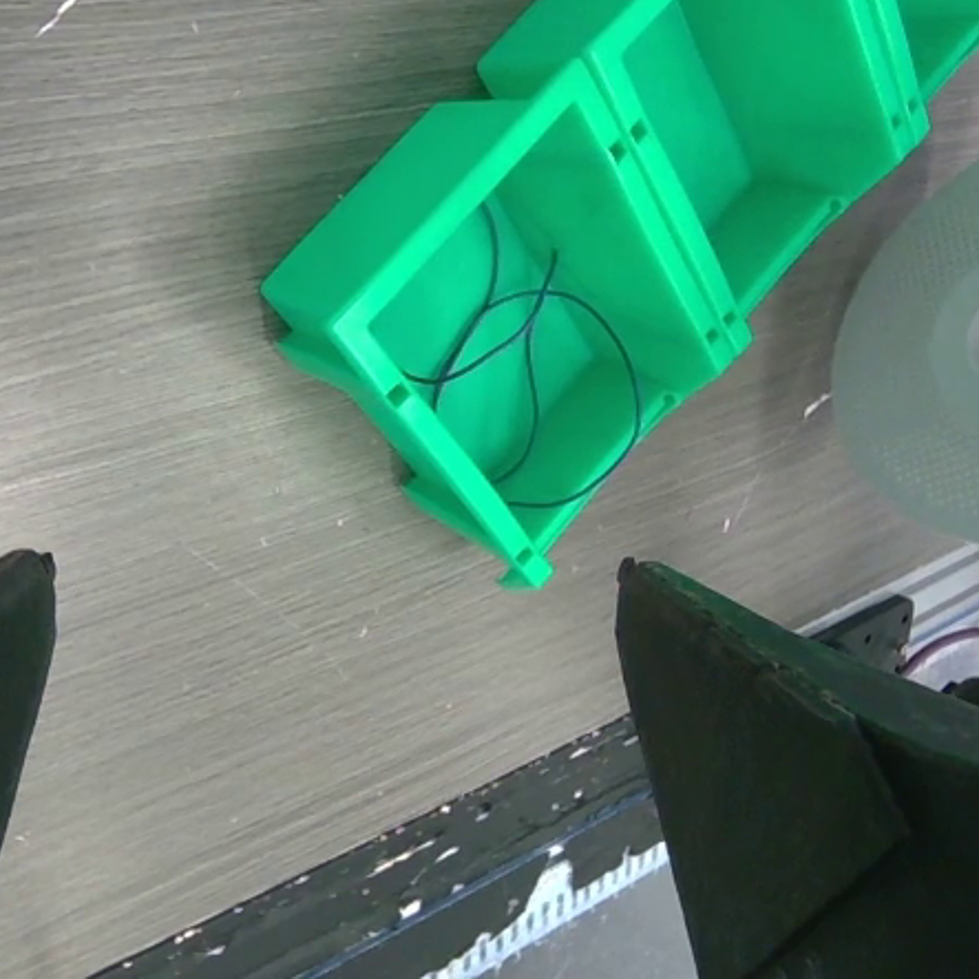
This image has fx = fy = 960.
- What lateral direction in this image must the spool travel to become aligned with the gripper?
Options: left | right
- left
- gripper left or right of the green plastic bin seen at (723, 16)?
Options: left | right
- left
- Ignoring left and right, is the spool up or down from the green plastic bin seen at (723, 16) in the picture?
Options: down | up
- down
